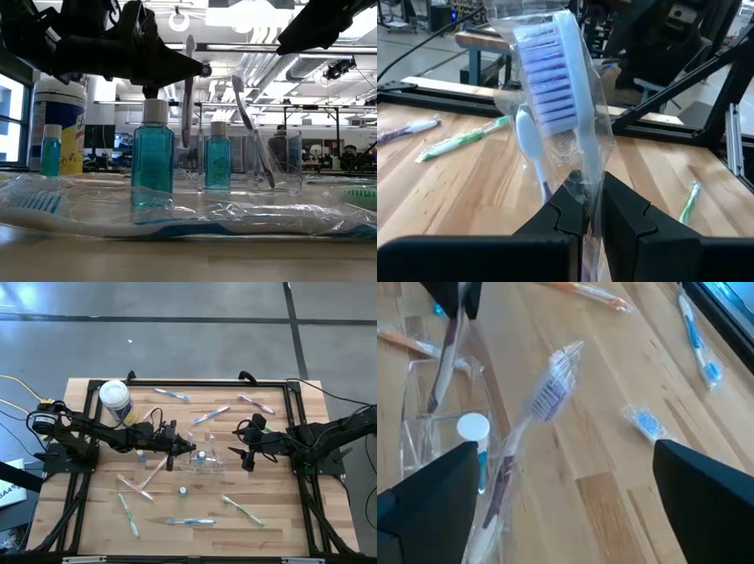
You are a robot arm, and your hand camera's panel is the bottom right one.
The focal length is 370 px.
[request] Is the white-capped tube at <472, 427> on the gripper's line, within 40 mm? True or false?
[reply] False.
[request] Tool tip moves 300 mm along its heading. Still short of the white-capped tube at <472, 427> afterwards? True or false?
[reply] False.
